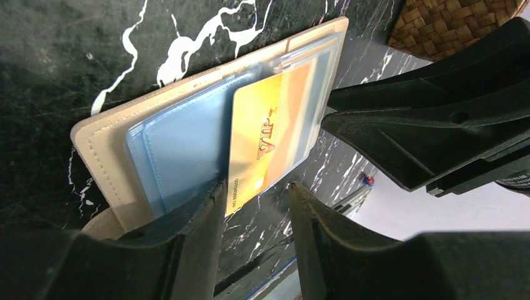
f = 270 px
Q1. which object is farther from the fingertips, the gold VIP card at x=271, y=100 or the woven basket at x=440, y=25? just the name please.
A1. The woven basket

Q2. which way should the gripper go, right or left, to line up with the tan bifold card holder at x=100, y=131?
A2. Left

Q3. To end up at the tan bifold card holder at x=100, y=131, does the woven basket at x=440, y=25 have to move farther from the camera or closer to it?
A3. Closer

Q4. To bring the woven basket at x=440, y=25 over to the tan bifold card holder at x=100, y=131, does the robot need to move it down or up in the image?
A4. Down

